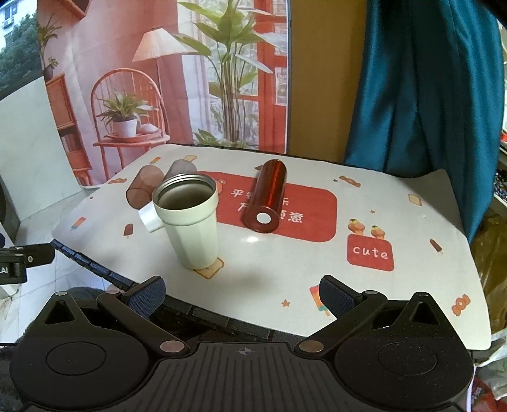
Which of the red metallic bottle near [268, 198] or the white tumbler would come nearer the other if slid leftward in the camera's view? the red metallic bottle
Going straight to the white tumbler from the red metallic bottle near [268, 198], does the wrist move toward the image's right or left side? left
